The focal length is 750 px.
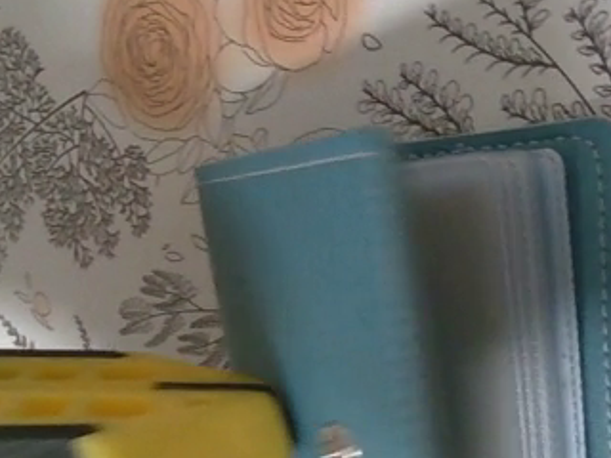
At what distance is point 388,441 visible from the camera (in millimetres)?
121

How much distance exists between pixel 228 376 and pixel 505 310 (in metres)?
0.052

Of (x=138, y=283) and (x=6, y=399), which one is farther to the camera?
(x=138, y=283)

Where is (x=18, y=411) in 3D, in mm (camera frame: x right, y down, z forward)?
(-45, 29, 118)

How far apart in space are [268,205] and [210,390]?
34mm

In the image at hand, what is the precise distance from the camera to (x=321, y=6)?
154 mm

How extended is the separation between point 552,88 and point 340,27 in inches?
1.78

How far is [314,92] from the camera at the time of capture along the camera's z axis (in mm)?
158

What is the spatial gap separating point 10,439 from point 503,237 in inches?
3.19

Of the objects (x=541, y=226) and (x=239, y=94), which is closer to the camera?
(x=541, y=226)

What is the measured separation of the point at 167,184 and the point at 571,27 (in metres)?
0.103

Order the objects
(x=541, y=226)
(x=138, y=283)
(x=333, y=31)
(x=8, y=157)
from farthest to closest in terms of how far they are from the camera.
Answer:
(x=8, y=157)
(x=138, y=283)
(x=333, y=31)
(x=541, y=226)

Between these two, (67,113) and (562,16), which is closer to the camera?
(562,16)

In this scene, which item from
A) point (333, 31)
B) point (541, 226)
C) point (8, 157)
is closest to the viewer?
point (541, 226)

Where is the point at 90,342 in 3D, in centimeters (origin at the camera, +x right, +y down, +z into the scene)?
(-6.2, 3.3, 21.8)

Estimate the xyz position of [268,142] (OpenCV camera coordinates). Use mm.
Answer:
(-8, -19, 168)

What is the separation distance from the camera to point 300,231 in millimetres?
124

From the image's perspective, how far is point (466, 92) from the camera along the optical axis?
0.138m

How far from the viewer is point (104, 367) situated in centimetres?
14.4

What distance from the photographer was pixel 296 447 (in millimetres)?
133

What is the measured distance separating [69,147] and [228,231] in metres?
0.090

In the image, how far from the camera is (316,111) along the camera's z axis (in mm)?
158

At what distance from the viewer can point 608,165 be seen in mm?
121
